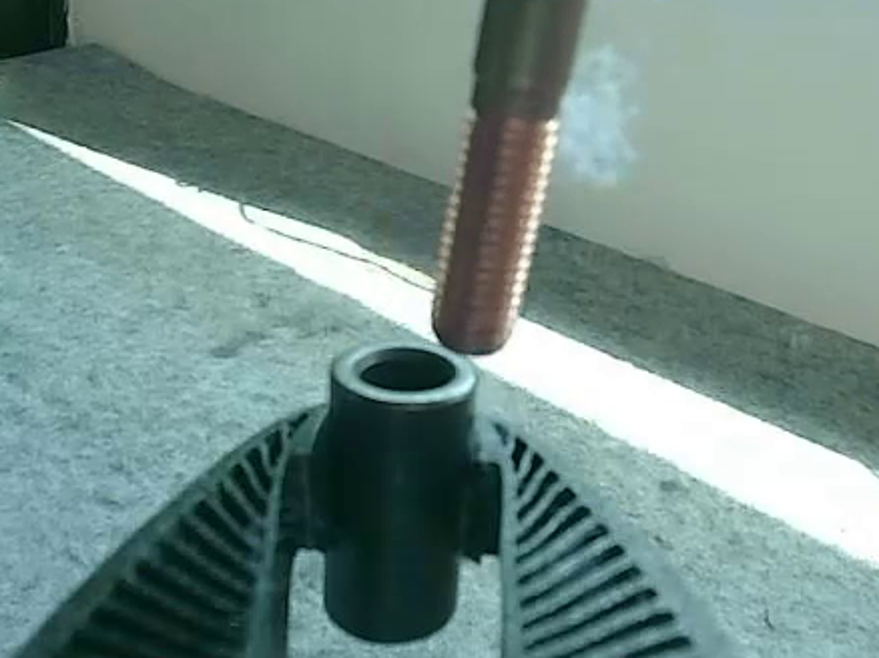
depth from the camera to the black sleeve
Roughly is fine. 4 in.
